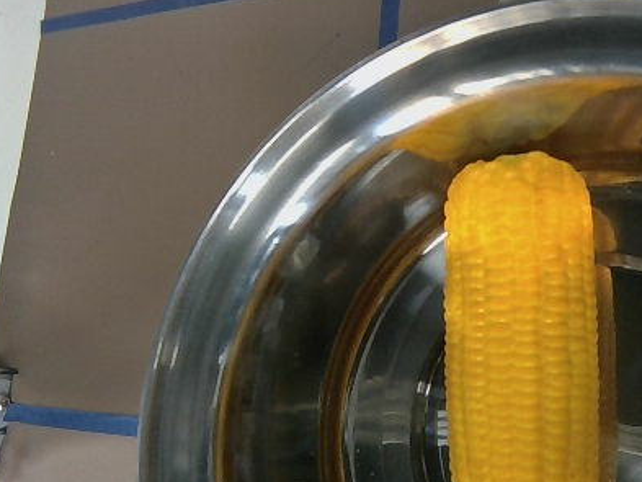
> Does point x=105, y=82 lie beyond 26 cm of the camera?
yes
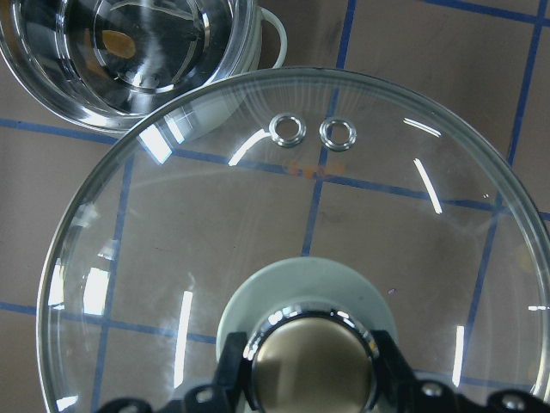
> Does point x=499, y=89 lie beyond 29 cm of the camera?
yes
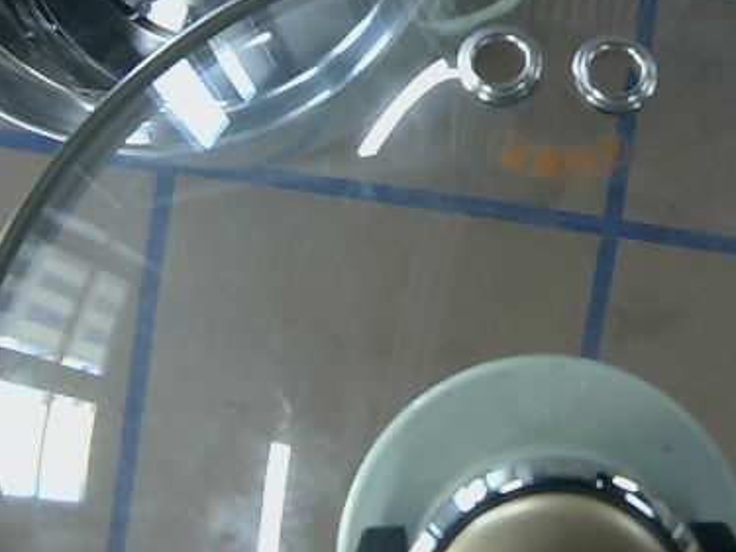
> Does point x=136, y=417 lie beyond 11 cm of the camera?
yes
